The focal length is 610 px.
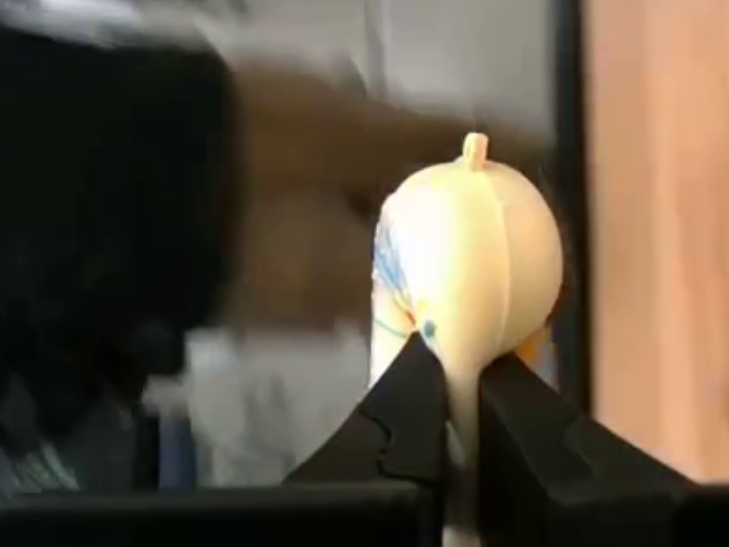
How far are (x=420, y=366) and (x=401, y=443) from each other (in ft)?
0.079

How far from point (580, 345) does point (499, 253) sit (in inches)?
12.51

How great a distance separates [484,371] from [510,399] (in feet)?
0.034

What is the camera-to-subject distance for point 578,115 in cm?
39.2

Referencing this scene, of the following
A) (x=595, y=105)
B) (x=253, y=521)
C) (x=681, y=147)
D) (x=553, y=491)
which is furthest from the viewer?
(x=595, y=105)

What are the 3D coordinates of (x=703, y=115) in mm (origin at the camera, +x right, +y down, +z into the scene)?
(184, -86, 318)

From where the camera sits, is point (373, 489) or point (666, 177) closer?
point (373, 489)

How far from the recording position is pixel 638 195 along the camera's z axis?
13.90 inches

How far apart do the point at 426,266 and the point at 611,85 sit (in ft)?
1.105

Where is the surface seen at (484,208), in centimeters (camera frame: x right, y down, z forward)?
(1.9, -1.0, 9.5)

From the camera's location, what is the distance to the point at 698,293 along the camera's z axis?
317mm

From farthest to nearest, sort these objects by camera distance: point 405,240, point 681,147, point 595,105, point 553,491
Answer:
point 595,105 → point 681,147 → point 405,240 → point 553,491

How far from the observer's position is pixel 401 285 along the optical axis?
10.1 centimetres

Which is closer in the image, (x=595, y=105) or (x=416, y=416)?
(x=416, y=416)

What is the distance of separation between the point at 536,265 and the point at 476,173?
1.9 centimetres

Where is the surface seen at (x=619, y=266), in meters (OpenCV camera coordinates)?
(0.156, -0.004, 0.363)

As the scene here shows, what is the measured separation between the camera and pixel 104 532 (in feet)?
0.118

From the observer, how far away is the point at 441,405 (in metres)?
0.077

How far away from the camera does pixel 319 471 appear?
2.40 inches

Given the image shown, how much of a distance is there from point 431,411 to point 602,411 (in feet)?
1.090

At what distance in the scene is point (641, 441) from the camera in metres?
0.344

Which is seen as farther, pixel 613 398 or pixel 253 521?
pixel 613 398

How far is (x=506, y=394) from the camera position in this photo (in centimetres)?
8.0
